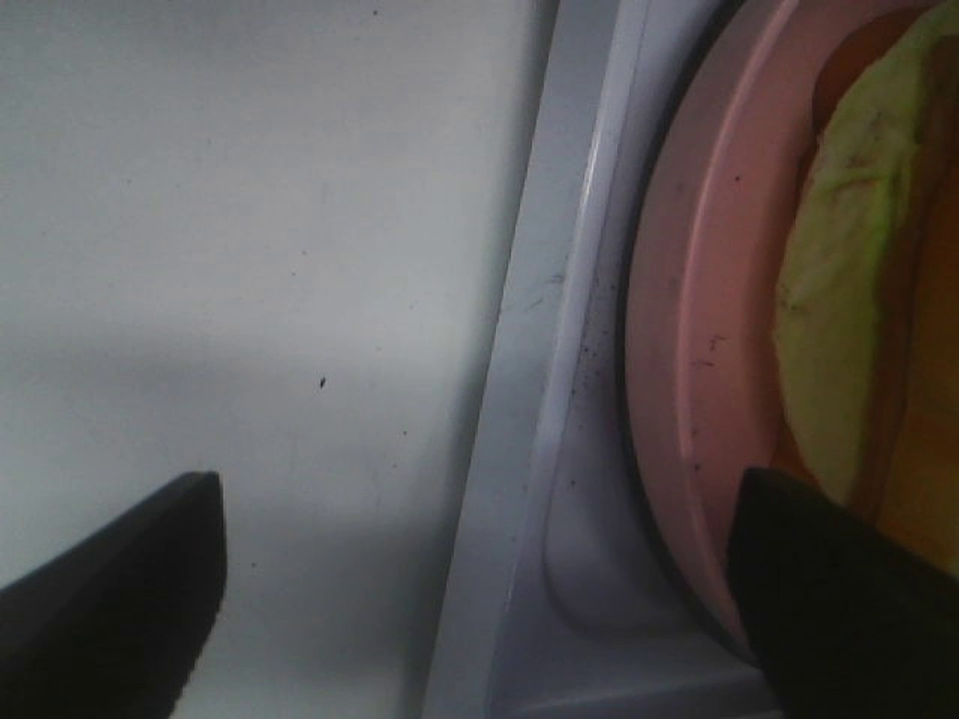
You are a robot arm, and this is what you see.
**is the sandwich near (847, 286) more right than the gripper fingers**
yes

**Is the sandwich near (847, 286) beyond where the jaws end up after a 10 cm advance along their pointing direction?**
no

